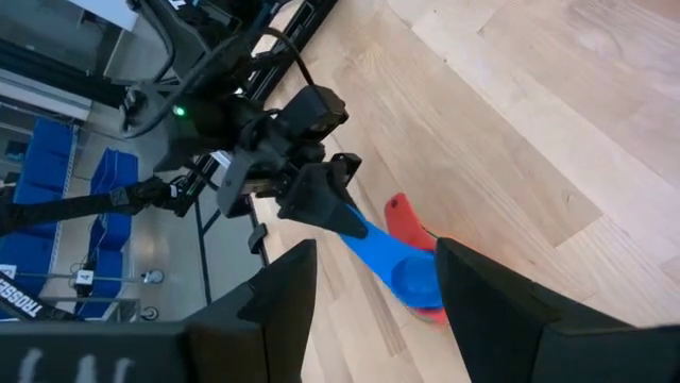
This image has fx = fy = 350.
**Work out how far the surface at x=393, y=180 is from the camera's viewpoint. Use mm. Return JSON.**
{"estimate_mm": 452}

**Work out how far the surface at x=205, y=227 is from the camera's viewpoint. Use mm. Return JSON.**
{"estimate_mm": 2699}

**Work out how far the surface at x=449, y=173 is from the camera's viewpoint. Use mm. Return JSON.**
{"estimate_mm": 397}

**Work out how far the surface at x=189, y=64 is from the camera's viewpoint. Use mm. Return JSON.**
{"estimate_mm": 345}

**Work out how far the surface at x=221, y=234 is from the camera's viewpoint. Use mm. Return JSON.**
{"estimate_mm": 2496}

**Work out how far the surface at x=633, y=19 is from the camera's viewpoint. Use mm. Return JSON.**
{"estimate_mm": 304}

